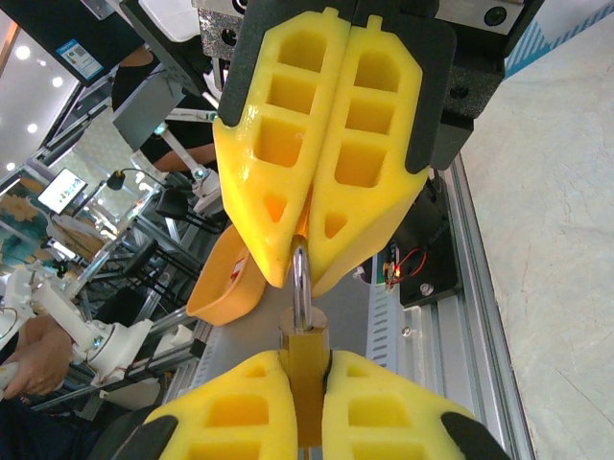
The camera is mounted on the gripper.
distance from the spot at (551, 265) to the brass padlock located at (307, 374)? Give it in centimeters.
About 33.3 centimeters.
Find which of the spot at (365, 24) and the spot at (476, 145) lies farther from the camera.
The spot at (476, 145).
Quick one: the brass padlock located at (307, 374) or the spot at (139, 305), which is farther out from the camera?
The spot at (139, 305).
